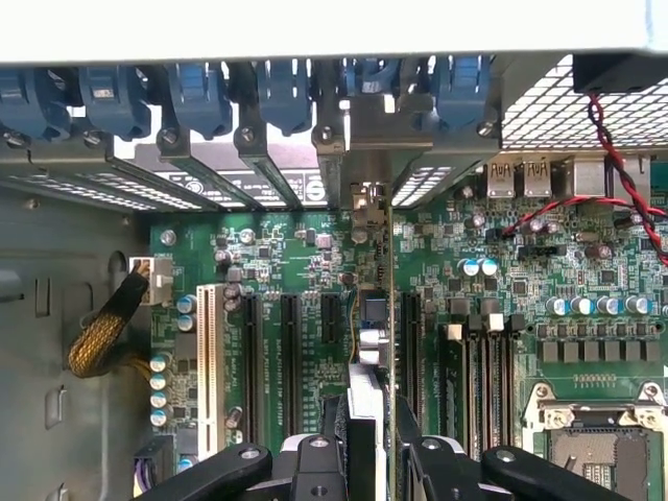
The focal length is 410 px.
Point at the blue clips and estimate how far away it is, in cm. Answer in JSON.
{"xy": [282, 95], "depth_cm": 9.3}
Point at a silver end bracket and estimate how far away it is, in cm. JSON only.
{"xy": [378, 127], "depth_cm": 10.5}
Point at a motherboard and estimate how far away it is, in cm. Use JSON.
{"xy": [501, 261], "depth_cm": 21.4}
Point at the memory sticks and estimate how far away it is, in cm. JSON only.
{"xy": [491, 366], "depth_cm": 20.9}
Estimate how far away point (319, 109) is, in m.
0.105
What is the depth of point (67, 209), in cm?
16.3
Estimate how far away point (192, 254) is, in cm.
21.7
